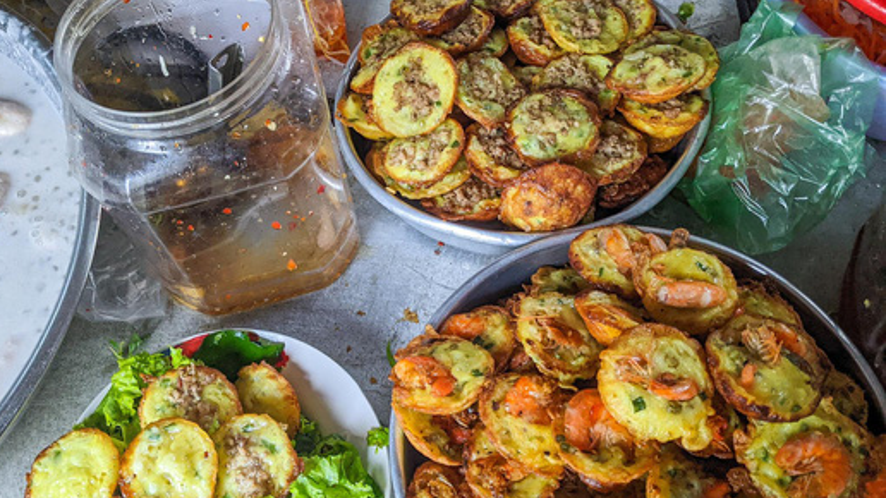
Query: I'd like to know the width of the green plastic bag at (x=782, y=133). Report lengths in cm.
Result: Close to 11.7 cm.
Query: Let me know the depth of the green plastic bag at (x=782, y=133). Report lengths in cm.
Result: Maybe 76.7 cm.
